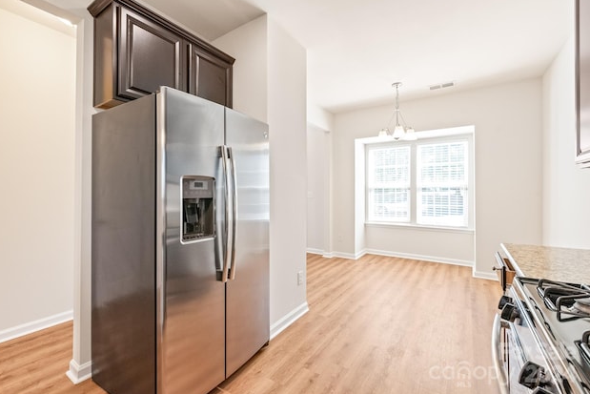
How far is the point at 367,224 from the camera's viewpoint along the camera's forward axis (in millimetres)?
5534

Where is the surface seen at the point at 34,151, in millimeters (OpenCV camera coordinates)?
(-2439, -429, 2445)

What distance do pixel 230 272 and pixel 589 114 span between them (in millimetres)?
1992

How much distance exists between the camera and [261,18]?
7.73 ft

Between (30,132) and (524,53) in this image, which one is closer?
(30,132)

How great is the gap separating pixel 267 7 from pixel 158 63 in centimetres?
104

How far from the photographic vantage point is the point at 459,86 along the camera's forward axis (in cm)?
389

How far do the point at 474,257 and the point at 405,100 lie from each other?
9.20 feet

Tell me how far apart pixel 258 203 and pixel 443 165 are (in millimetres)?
4081

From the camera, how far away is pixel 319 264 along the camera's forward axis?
4713 millimetres

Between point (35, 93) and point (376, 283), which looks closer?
point (35, 93)

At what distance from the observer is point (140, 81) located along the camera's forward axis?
1805mm

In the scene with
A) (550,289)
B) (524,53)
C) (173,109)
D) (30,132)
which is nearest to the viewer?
(550,289)

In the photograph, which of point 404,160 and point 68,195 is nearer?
point 68,195

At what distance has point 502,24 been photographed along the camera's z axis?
2.46 metres

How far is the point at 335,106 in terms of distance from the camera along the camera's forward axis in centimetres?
483

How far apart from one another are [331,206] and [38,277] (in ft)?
14.0

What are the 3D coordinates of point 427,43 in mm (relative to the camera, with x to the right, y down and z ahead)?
(1397, -1620, 2782)

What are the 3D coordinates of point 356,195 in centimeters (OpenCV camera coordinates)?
(117, -4, 507)

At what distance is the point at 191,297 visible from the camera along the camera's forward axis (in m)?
1.51

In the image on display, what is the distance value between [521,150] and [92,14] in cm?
496

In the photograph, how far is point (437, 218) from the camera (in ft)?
16.0

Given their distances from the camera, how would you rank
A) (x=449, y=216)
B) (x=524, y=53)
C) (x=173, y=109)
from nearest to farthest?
(x=173, y=109), (x=524, y=53), (x=449, y=216)
